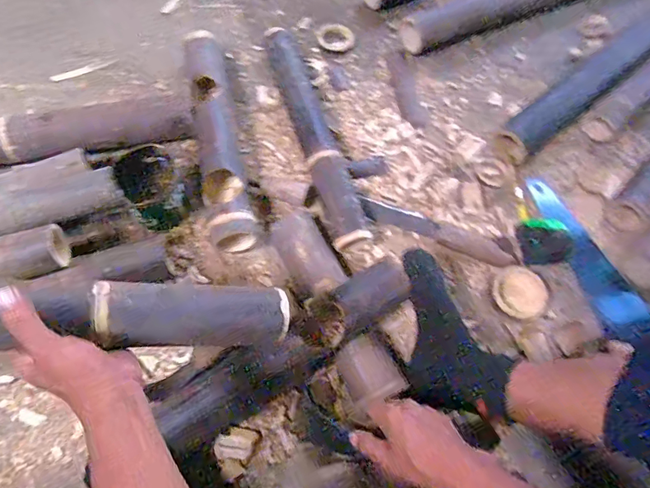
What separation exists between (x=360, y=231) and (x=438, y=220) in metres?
0.155

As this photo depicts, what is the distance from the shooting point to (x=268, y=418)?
2.153 feet

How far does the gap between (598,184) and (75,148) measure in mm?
926

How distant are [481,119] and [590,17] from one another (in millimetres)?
374

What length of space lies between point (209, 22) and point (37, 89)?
1.233 feet

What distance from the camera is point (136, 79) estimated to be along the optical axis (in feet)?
2.831

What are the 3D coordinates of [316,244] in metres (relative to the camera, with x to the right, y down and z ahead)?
(-0.014, 0.000, 0.708)

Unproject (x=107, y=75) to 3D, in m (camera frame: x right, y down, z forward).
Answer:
(-0.443, -0.343, 0.865)

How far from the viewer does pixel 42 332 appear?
37.3 cm

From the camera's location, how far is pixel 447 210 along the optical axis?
0.799 meters

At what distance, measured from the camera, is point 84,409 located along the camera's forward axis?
0.368m

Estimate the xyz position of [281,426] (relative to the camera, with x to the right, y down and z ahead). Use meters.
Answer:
(-0.064, 0.258, 0.655)

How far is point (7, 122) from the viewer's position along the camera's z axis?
69.6 cm

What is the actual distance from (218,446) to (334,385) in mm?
180

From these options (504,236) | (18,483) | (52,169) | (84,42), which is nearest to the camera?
(18,483)

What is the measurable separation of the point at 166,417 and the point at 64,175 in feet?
1.341

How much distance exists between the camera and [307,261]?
695 millimetres

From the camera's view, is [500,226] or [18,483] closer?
[18,483]

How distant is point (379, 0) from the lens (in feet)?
3.217

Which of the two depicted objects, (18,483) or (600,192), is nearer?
(18,483)

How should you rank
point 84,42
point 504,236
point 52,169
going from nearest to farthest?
point 52,169 → point 504,236 → point 84,42

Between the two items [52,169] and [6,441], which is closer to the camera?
[6,441]

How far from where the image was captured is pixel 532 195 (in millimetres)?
829
